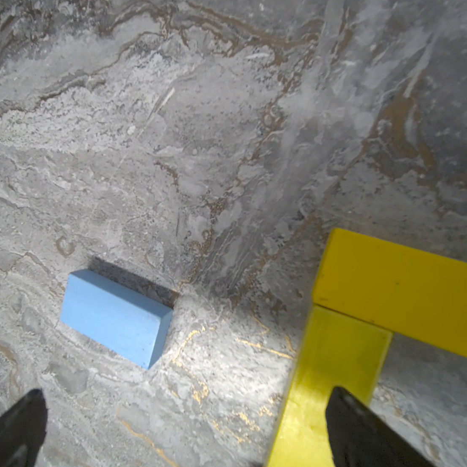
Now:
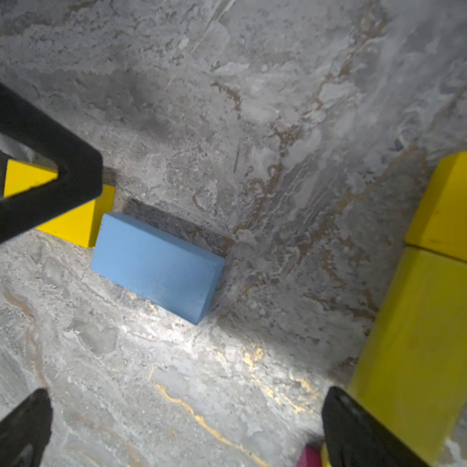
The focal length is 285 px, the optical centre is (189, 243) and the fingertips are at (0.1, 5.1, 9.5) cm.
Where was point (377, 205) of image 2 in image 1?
[288, 264]
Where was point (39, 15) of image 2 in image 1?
[15, 102]
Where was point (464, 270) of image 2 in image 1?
[348, 322]
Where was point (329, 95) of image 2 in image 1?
[245, 174]
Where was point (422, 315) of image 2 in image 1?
[320, 359]
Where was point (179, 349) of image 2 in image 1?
[139, 388]
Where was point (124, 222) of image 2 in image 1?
[86, 281]
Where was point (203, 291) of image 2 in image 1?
[151, 340]
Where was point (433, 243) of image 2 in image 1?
[322, 300]
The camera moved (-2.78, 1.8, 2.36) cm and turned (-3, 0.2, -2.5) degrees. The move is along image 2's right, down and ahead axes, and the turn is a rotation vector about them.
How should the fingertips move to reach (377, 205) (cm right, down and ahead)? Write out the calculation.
In image 1: (288, 264)
Lens distortion: small
Without the rotation = (288, 264) rotated by (3, -0.2, 2.5) degrees = (286, 253)
Shift in x = 286 − 377 = -91 px
Pixels from centre = 286 − 189 = 97 px
Depth = (focal length × move right − pixels from centre × move ahead) ÷ shift = (285 × (-2.78) − 97 × 2.36) ÷ (-91) = (-792.3 − 228.92) ÷ (-91) = -1021.22 ÷ (-91) = 11.2 cm
Right of the camera = (x − centre x) × depth ÷ focal length = (377 − 189) × 11.2 ÷ 285 = 7.4 cm
Down from the camera = (y − centre y) × depth ÷ focal length = (205 − 243) × 11.2 ÷ 285 = -1.5 cm
Offset = (right, down, depth) − fingertips = (7.4, -1.5, 11.2) − (0.1, 5.1, 9.5) = (7.3, -6.6, 1.7) cm
Would the fingertips close on that exact spot? no
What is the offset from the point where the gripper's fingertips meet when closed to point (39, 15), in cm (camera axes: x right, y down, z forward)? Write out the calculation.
In image 1: (15, 102)
Lens distortion: small
Without the rotation = (15, 102) rotated by (3, -0.2, 2.5) degrees = (15, 75)
Shift in y = 75 − 15 = 60 px
Pixels from centre = 75 − 243 = -168 px
Depth = (focal length × move down − pixels from centre × move ahead) ÷ shift = (285 × 1.8 − (-168) × 2.36) ÷ 60 = (513 − (-396.48)) ÷ 60 = 909.48 ÷ 60 = 15.2 cm
Right of the camera ≈ -8.0 cm
Down from the camera ≈ -11.4 cm
Offset = (right, down, depth) − fingertips = (-8.0, -11.4, 15.2) − (0.1, 5.1, 9.5) = (-8.1, -16.5, 5.7) cm
Would the fingertips close on that exact spot? no
